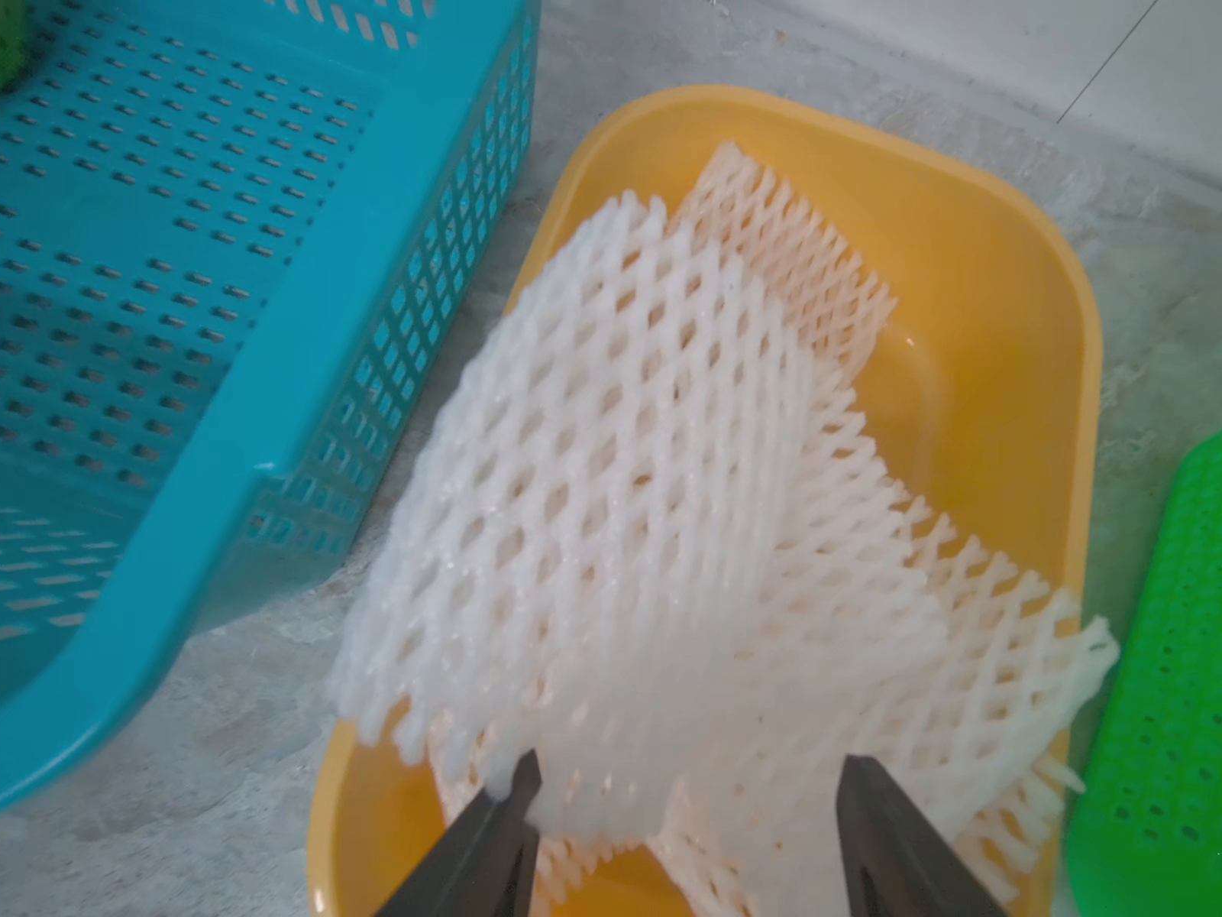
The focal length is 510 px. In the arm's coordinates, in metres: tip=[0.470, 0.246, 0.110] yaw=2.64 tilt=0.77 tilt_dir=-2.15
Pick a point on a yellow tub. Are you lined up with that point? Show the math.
Yellow tub: pixel (1007, 316)
Going straight down, the gripper lands at: (668, 721)
Gap right in the image ≈ 0.112 m
Gap up in the image ≈ 0.126 m
Image right, in the arm's axes = (cos(yaw), sin(yaw)) = (cos(2.64), sin(2.64)) = (-0.877, 0.481)
Image up, in the arm's axes = (-sin(yaw), cos(yaw)) = (-0.481, -0.877)
Move = gap right * image right + gap up * image up = 0.112 * (-0.877, 0.481) + 0.126 * (-0.481, -0.877) = (-0.159, -0.057) m
New position = tip + move = (0.470, 0.246) + (-0.159, -0.057) = (0.311, 0.189) m
Distance to move = sqrt((-0.159)^2 + (-0.057)^2) = 0.169 m
Lined up (within 0.02 m)? 0.169 >= 0.02, so no
